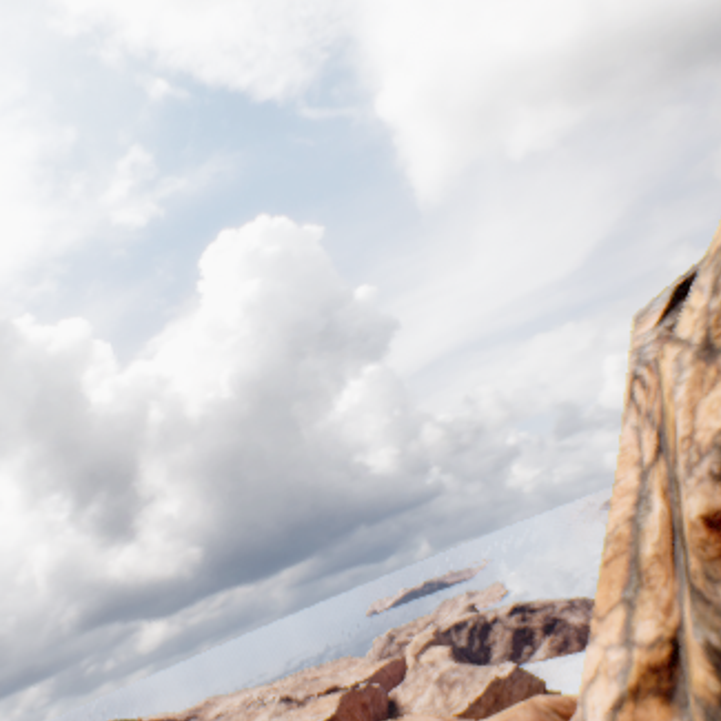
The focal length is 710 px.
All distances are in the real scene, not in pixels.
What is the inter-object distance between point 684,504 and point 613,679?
6.89ft

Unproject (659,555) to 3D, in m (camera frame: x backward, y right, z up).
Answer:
(-7.63, 2.74, -1.88)

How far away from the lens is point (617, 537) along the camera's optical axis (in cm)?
837

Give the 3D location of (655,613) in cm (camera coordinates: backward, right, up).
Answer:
(-735, 260, -234)

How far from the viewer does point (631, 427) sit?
9.01 meters

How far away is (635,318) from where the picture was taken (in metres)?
11.5

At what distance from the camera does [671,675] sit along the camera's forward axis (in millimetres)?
6857

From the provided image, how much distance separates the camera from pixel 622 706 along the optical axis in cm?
724

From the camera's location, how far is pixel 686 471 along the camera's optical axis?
21.6 feet

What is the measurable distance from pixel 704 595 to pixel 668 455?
1.55 metres

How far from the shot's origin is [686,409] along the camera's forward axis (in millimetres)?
6885

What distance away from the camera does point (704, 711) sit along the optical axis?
6.25 meters

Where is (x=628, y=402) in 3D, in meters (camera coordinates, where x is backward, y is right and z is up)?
(-9.27, 3.02, -0.48)
